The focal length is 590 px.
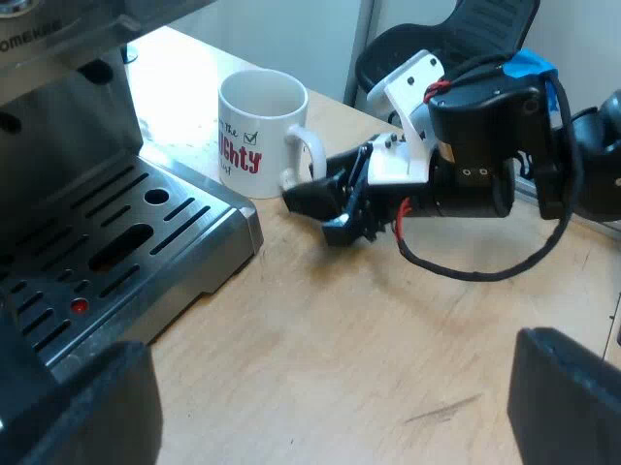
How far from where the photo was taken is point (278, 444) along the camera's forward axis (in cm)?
39.7

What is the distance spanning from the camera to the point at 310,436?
1.324 ft

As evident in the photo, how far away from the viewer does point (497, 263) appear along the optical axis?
21.48 inches

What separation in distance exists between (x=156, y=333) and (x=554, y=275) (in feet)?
1.165

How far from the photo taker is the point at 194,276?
436 mm

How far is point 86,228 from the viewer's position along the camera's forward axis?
1.425ft

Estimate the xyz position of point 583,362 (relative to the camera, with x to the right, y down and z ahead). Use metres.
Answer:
(0.044, 0.019, 0.098)

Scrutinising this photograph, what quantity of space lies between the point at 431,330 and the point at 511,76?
213 mm

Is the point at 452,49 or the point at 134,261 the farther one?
the point at 452,49

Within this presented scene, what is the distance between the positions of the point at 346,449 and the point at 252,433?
65 mm

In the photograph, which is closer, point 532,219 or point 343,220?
point 343,220

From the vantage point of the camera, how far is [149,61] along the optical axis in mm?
714

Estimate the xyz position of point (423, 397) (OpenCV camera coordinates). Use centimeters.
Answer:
(7.8, 11.1, 43.6)

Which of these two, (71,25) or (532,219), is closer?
(71,25)

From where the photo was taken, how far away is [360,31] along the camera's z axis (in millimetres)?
1513

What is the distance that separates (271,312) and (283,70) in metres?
1.292

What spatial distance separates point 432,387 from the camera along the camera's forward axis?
1.452ft

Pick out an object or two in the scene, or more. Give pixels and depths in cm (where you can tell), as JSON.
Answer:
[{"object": "short dark scratch", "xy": [441, 411], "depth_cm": 43.0}, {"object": "plain pale wall", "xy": [291, 29], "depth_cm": 155.5}, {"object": "grey upright post", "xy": [361, 48]}, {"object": "black office chair", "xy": [393, 48], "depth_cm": 131.0}, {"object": "mug", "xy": [254, 131], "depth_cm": 50.7}, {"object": "wooden table", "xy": [369, 358], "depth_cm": 45.3}]
